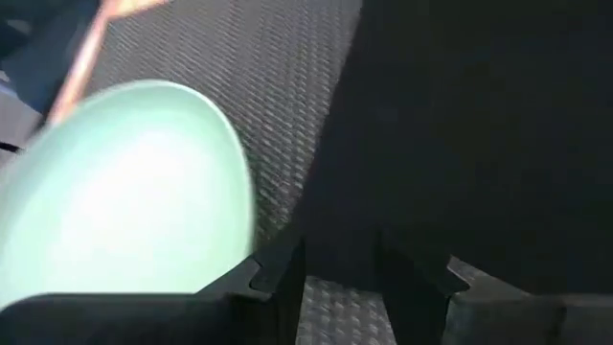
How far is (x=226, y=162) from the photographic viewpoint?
16.6cm

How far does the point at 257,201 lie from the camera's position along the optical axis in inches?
6.73

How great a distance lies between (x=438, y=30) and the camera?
176mm

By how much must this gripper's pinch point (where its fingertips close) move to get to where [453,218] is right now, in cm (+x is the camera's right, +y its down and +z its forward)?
(5.3, 0.1, 2.6)

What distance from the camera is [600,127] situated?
0.427 feet

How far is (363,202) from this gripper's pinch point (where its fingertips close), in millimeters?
46

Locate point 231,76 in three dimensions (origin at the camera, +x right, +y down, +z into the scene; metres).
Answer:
(-0.053, -0.069, 0.218)

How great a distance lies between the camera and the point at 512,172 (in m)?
0.135

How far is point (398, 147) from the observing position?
15.6 centimetres

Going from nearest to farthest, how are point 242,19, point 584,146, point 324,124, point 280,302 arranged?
1. point 280,302
2. point 584,146
3. point 324,124
4. point 242,19

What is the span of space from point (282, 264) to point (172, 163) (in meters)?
0.146

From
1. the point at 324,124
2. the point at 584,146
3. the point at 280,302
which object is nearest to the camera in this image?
the point at 280,302

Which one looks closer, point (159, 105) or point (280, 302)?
point (280, 302)

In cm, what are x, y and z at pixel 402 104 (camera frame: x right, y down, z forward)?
(5.1, -3.7, 16.5)

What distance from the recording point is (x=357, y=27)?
0.646ft

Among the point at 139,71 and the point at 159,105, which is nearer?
the point at 159,105

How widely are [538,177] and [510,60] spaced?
63 mm

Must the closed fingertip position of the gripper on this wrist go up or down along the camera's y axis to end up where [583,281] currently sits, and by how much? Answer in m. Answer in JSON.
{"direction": "down", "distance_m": 0.020}

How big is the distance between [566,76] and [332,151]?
0.114 metres

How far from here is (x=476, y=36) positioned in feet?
0.547

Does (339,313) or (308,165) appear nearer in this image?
(339,313)

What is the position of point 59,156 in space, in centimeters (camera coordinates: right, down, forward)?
(-16.6, -1.2, 20.7)

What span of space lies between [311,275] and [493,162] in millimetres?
97

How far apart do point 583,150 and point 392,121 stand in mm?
81

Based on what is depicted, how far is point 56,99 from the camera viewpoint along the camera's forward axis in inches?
11.00

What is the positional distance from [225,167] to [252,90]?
65 mm

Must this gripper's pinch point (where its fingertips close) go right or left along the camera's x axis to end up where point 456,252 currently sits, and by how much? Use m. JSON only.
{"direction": "right", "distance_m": 0.052}
